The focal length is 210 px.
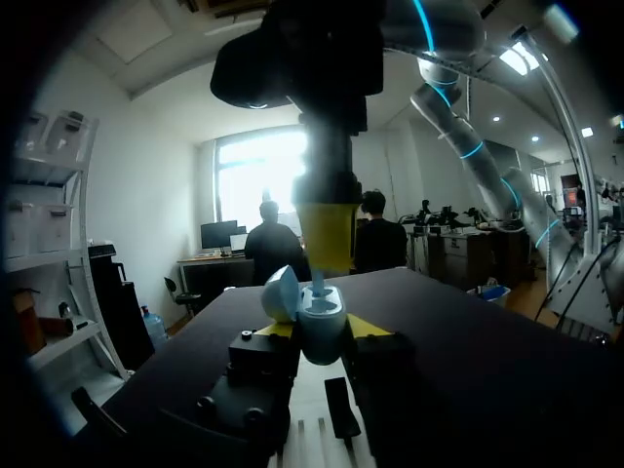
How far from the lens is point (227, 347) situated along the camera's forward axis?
11.81 inches

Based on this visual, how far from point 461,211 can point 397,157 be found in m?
1.31

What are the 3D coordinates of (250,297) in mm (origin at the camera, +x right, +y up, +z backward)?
(-219, -183, -588)

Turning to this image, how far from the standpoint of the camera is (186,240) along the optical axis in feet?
7.53

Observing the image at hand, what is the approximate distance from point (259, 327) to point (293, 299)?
0.33 metres

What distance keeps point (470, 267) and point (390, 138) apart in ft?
7.54

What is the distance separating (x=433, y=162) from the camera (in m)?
2.57

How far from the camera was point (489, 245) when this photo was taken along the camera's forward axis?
1.47 meters

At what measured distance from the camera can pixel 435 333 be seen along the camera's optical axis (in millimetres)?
275

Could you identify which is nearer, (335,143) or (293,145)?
(335,143)

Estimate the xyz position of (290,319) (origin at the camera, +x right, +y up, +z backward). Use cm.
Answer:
(-1.6, -4.1, -9.8)

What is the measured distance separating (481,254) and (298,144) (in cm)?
267.3

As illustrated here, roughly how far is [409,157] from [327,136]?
3169mm

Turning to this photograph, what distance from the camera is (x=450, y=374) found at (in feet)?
0.56

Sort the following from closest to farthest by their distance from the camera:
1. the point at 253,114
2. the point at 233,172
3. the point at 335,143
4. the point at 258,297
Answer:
the point at 335,143 → the point at 258,297 → the point at 253,114 → the point at 233,172

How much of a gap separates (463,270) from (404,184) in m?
1.74

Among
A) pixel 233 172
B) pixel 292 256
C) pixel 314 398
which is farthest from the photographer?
pixel 233 172

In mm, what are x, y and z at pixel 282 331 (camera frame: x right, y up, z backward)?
(-19, -45, -90)

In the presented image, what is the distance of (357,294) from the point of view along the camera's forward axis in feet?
1.74

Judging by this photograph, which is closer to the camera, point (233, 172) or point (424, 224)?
point (424, 224)

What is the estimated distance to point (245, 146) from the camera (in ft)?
8.87

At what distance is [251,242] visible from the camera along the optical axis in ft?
5.76

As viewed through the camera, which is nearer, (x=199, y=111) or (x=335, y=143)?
(x=335, y=143)
